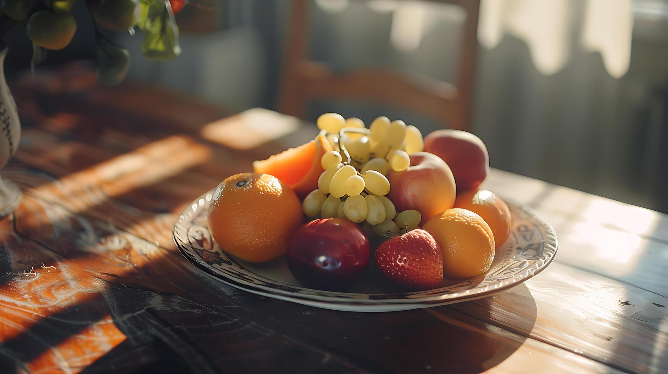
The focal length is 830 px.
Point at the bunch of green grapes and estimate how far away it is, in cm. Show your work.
Pixel: (363, 173)
Edges: (359, 222), (374, 120)
Apparent span = √((374 − 359)² + (222 − 120)²) = 103 px
Actual span ≈ 8.7 cm
Distance = focal length × actual span ÷ apparent span = 830 × 8.7 ÷ 103 = 70.1 cm
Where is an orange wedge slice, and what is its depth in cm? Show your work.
Pixel: (297, 165)
Edges: (256, 172), (331, 149)
Apparent span = √((331 − 256)² + (172 − 149)²) = 78 px
Actual span ≈ 7.1 cm
Distance = focal length × actual span ÷ apparent span = 830 × 7.1 ÷ 78 = 75.6 cm
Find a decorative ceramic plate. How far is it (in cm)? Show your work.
Pixel: (371, 288)
Edges: (181, 251), (542, 270)
Apparent span = √((542 − 181)² + (270 − 251)²) = 361 px
Actual span ≈ 28.6 cm
Distance = focal length × actual span ÷ apparent span = 830 × 28.6 ÷ 361 = 65.8 cm
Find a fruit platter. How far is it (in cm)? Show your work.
Pixel: (365, 222)
Edges: (178, 222), (552, 230)
Apparent span = √((552 − 178)² + (230 − 222)²) = 374 px
Actual span ≈ 30.4 cm
Distance = focal length × actual span ÷ apparent span = 830 × 30.4 ÷ 374 = 67.5 cm
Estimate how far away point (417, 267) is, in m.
0.630
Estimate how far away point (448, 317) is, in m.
0.652
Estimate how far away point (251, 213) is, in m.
0.662
